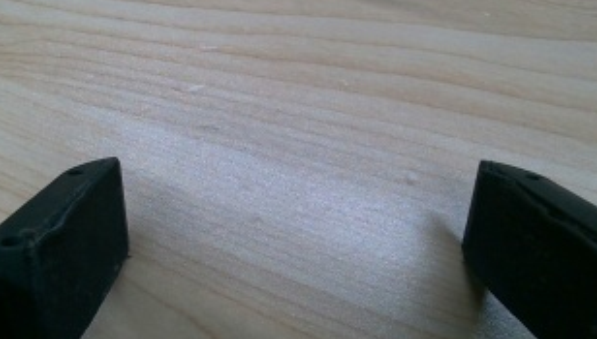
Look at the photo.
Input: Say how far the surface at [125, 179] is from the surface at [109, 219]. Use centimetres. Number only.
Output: 2.7
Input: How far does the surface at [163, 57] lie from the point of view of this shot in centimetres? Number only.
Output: 12.4
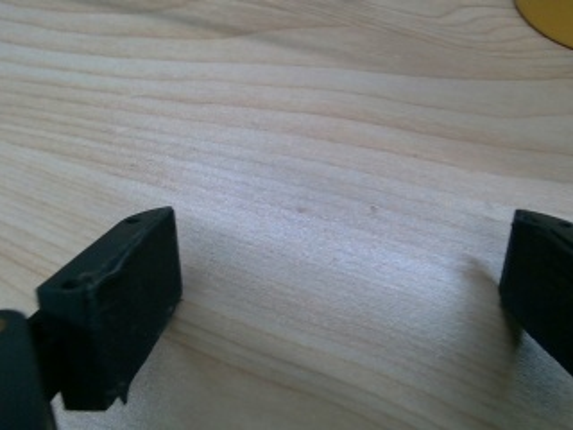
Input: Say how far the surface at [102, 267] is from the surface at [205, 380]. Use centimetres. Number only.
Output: 4.2
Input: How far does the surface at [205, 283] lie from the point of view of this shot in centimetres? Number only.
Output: 10.3
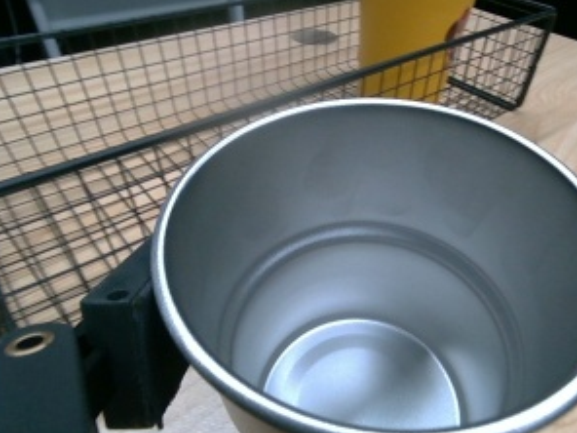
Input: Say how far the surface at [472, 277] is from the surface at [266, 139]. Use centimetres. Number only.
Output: 5.6
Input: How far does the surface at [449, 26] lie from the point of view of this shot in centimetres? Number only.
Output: 25.4
